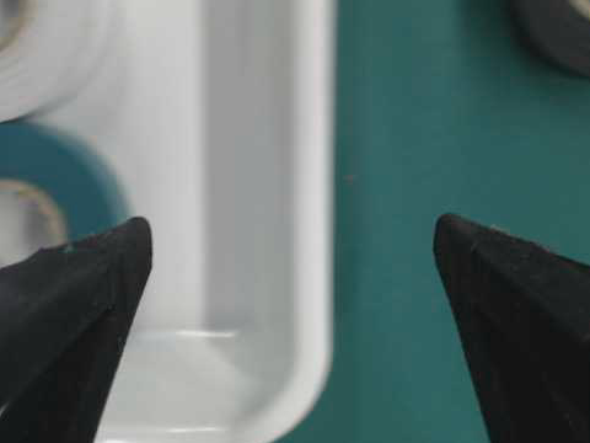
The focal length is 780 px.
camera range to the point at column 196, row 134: 26.1 centimeters
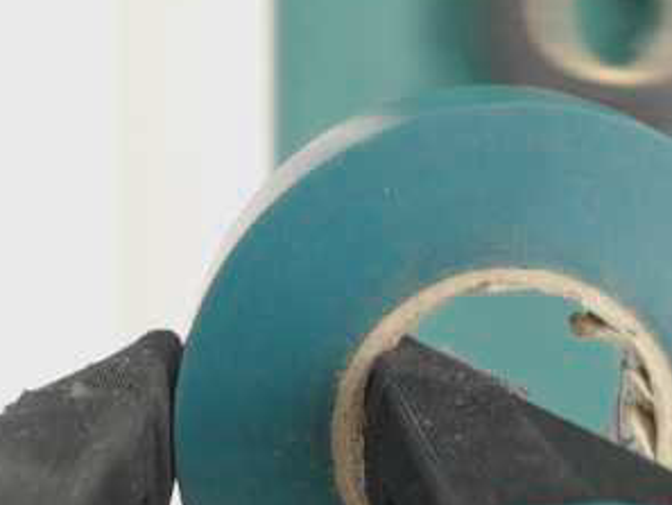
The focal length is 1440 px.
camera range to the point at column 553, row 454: 11.2 centimeters
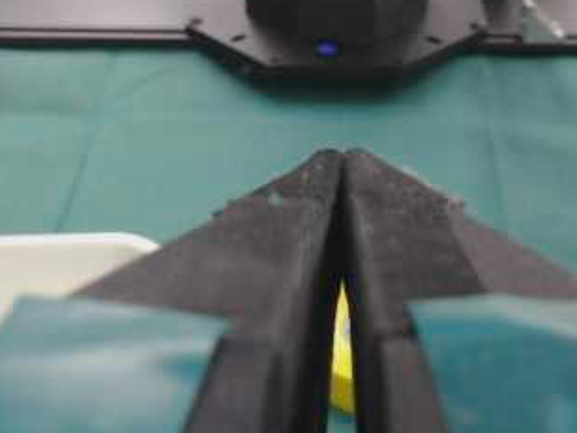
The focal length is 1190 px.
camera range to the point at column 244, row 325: 10.0 centimeters
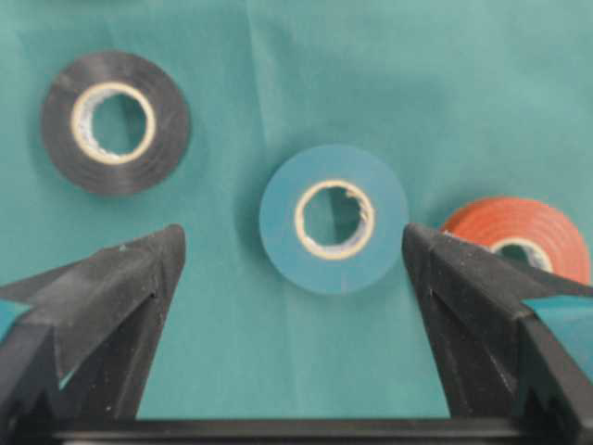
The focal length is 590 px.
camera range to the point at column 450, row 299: 13.2 centimeters
